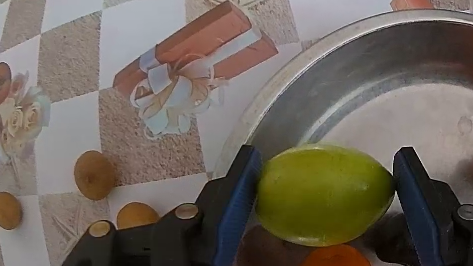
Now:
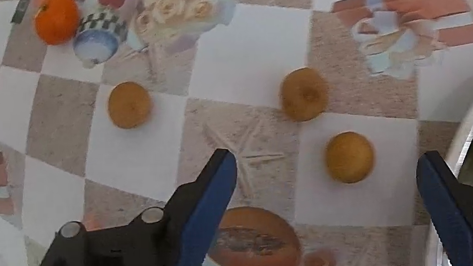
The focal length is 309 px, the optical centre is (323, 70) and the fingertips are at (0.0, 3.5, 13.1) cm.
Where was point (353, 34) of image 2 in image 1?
[132, 102]
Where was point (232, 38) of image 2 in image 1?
[52, 136]
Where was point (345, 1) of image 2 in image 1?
[123, 70]
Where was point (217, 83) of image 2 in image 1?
[51, 178]
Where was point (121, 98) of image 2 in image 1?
out of view
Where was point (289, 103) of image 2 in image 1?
[79, 187]
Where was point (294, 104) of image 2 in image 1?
[82, 187]
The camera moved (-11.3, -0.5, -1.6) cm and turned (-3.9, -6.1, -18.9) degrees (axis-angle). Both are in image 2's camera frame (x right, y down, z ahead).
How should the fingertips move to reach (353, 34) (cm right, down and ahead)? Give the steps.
Match in image 1: (132, 102)
Lens distortion: too large to triangulate
Depth by eye ≈ 18.5 cm
Right of the camera = (x - centre x) · depth / focal length = (353 - 323) · 18.5 / 309 = 1.8 cm
Down from the camera = (y - centre y) · depth / focal length = (34 - 70) · 18.5 / 309 = -2.2 cm
From the fingertips = (right, down, depth) - fingertips = (1.8, -2.2, 18.5) - (0.0, 3.5, 13.1) = (1.8, -5.7, 5.4) cm
Between the fingers? no
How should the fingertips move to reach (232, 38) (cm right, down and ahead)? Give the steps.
Match in image 1: (52, 136)
Lens distortion: too large to triangulate
Depth by eye ≈ 17.8 cm
Right of the camera ≈ -5.4 cm
Down from the camera ≈ -1.9 cm
From the fingertips = (right, down, depth) - fingertips = (-5.4, -1.9, 17.8) - (0.0, 3.5, 13.1) = (-5.4, -5.4, 4.7) cm
Between the fingers? no
